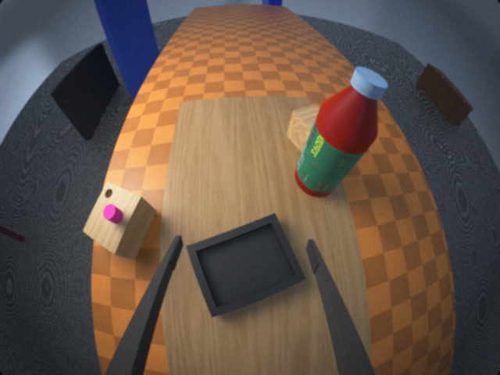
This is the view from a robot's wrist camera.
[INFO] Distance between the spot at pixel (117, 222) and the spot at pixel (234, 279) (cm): 14 cm
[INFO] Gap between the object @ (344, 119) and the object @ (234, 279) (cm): 6 cm
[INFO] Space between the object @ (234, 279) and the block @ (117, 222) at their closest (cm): 6 cm
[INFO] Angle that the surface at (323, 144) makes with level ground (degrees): 90°
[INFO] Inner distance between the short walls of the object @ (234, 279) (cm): 9 cm
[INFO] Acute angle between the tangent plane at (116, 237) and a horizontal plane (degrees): 1°
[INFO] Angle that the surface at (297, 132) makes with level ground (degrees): 90°
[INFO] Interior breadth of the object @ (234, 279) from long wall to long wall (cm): 7 cm
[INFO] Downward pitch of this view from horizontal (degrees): 63°
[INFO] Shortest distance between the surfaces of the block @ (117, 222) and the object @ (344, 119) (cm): 19 cm
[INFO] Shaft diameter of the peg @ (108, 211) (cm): 2 cm
